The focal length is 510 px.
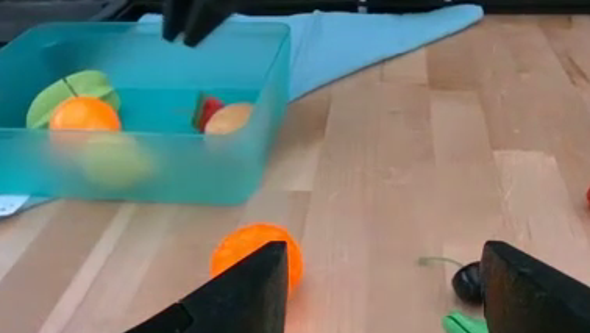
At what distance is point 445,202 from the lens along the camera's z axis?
0.35 metres

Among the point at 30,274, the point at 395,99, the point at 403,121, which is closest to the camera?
the point at 30,274

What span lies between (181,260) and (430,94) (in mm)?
278

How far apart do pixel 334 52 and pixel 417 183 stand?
235 millimetres

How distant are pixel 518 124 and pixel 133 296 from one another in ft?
1.08

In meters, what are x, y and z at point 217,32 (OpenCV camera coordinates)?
(-0.072, -0.127, 0.488)

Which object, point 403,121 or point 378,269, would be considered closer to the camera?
point 378,269

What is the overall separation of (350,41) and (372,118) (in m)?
0.16

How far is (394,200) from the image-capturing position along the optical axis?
0.36 m

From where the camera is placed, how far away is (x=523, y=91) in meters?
0.46

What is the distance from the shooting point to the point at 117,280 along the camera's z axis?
32.4 cm

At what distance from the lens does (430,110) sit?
17.73 inches

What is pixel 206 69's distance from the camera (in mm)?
504

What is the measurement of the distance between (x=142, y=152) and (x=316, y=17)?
1.175 ft

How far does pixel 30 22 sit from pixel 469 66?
10.857 ft

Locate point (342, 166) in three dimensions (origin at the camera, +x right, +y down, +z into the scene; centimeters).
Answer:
(3.8, 0.0, 39.5)

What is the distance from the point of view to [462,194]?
355mm

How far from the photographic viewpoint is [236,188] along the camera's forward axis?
0.36 m

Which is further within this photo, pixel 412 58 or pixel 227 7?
pixel 412 58

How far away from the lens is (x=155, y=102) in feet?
1.65

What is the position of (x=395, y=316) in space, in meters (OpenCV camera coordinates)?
(0.057, 0.084, 0.279)

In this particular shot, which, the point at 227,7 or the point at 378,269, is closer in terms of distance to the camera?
the point at 378,269

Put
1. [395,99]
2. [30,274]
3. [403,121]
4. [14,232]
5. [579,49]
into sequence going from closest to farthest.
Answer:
[30,274] → [14,232] → [403,121] → [395,99] → [579,49]
